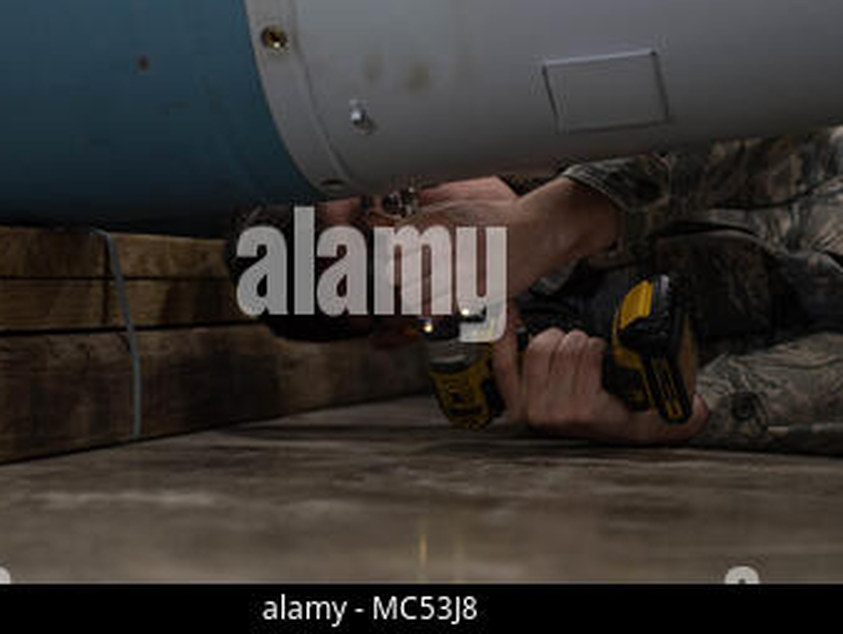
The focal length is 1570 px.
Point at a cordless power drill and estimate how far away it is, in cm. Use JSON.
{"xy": [624, 368], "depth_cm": 118.6}
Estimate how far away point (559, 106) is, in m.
1.043
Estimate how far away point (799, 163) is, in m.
1.316
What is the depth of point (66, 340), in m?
1.243
